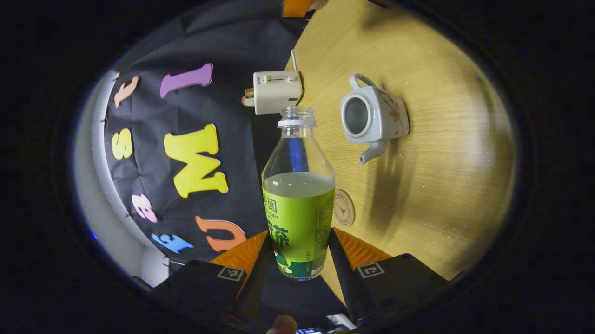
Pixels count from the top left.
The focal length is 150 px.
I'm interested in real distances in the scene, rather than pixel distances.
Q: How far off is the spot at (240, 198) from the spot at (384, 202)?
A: 59.1 cm
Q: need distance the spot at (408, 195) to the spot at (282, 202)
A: 14.2 cm
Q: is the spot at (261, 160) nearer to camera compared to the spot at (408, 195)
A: No
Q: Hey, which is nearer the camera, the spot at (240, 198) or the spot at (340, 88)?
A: The spot at (340, 88)
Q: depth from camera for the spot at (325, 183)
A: 10.1 cm
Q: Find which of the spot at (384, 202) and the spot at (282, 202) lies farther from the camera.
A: The spot at (384, 202)
